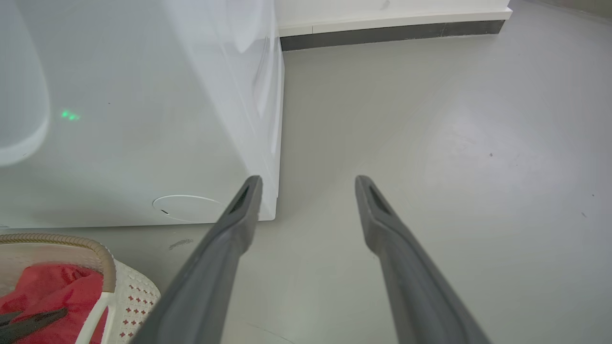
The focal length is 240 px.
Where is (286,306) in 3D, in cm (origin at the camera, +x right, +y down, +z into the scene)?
(-2.8, 21.0, 35.4)

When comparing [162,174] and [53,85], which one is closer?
[53,85]

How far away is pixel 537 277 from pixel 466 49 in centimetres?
64.7

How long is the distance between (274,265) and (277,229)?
6.4 cm

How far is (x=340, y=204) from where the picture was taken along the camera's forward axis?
0.449m

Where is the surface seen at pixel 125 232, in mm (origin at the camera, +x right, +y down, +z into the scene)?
(-347, 122, 444)

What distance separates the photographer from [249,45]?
30.4cm

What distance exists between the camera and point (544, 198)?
41.0 centimetres

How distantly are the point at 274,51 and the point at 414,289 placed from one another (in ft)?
1.885

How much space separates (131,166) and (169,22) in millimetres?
188

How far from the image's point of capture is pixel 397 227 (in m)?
0.081

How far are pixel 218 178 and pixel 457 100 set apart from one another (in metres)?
0.591

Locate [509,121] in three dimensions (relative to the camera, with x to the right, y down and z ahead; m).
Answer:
(0.468, -0.110, 0.520)

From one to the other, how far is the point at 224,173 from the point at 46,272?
0.328 metres

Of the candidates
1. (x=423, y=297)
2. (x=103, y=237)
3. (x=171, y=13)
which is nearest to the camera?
(x=423, y=297)

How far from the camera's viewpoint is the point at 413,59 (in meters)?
0.686

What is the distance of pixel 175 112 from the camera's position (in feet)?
0.650

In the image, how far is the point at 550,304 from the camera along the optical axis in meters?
0.316

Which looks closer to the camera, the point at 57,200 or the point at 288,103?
the point at 57,200

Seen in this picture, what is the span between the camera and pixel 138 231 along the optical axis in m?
0.443

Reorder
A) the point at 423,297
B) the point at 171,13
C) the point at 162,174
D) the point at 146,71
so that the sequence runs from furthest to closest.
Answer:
the point at 162,174, the point at 146,71, the point at 171,13, the point at 423,297

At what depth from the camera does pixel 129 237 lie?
437mm

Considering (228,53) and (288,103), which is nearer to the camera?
(228,53)
